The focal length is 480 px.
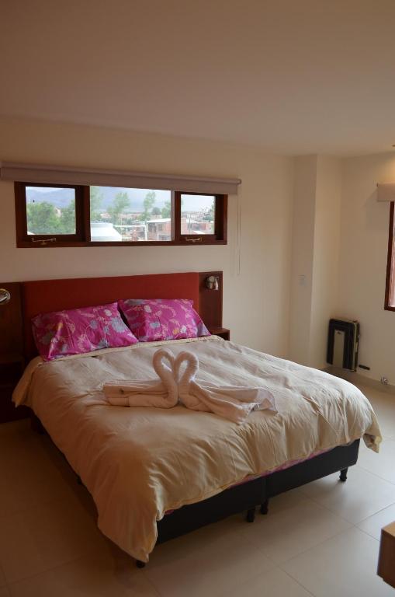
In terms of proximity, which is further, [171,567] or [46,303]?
[46,303]

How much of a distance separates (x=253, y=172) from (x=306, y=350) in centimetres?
188

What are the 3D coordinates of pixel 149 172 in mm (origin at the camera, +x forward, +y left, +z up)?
(4023, 402, 1054)

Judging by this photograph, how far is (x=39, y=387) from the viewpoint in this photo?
309 centimetres

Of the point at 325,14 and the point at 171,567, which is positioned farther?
the point at 171,567

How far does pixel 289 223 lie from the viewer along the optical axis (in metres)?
5.00

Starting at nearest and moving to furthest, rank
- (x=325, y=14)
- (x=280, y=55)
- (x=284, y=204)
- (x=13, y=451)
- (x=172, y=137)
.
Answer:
1. (x=325, y=14)
2. (x=280, y=55)
3. (x=13, y=451)
4. (x=172, y=137)
5. (x=284, y=204)

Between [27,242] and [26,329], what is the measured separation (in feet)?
2.12

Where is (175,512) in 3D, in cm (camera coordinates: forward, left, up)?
(217, 10, -96)

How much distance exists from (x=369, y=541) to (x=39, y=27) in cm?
280

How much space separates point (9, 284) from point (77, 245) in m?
0.61

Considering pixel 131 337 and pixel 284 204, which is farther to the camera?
pixel 284 204

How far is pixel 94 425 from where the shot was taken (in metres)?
2.36

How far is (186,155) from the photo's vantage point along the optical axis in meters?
4.26

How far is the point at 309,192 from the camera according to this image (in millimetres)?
4797

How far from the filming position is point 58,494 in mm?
2803

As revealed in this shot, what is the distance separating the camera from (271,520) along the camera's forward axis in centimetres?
259

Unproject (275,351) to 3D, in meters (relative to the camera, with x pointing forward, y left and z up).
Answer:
(5.11, -0.83, -0.56)

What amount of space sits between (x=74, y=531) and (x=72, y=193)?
8.08 feet

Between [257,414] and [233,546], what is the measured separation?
65 centimetres

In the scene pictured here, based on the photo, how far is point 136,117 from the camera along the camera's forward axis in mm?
3414

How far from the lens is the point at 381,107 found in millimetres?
3041

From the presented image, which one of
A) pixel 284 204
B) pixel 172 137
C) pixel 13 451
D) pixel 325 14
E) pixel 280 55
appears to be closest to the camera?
pixel 325 14
